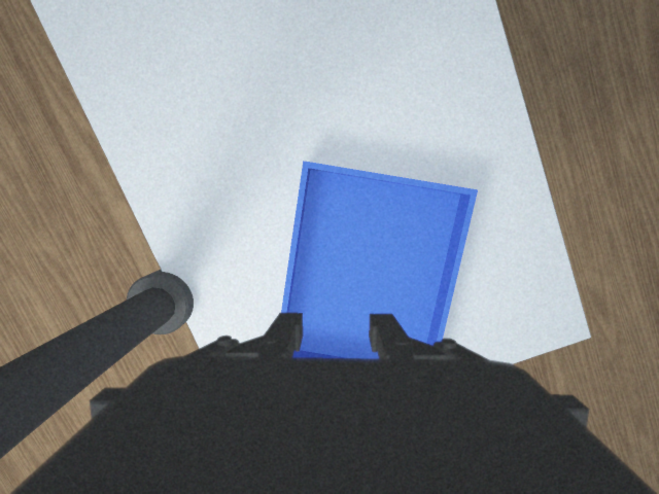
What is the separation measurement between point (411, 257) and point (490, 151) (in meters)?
0.176

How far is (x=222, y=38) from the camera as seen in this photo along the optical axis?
1.409ft

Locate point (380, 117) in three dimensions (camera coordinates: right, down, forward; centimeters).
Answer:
(6.8, -17.1, 44.2)

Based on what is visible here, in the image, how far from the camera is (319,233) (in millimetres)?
466

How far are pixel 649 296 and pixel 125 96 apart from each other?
1.533 m

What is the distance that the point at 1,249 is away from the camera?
44.30 inches

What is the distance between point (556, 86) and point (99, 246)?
153.6 cm

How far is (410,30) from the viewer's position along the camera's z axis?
423 mm

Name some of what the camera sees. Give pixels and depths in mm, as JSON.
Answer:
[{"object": "tray", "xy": [373, 256], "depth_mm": 470}]

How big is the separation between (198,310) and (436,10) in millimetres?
516

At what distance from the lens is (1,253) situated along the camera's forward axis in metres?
1.128

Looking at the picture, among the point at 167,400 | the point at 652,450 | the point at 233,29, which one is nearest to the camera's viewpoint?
the point at 167,400

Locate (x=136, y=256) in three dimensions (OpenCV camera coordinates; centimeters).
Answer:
(-64.9, 3.3, 111.9)

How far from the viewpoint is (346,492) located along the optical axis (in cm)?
3.5

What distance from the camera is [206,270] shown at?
482 mm

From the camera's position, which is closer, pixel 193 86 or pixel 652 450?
pixel 193 86

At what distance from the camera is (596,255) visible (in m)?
1.085

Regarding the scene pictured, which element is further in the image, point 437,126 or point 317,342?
point 317,342
